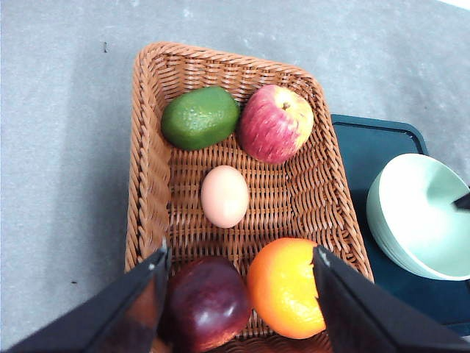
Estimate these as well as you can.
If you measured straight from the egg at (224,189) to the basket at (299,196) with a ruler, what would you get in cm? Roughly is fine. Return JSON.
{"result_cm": 9}

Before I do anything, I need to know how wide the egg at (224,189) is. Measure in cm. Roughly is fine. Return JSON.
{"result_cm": 4}

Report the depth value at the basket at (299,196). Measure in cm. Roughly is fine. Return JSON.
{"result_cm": 35}

